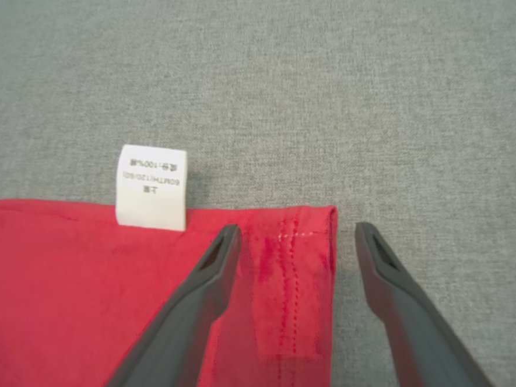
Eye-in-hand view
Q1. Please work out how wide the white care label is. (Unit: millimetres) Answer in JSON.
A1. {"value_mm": 26}

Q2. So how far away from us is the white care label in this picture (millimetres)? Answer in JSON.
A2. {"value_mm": 103}

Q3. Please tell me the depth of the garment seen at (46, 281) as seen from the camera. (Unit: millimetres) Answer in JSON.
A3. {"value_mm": 115}

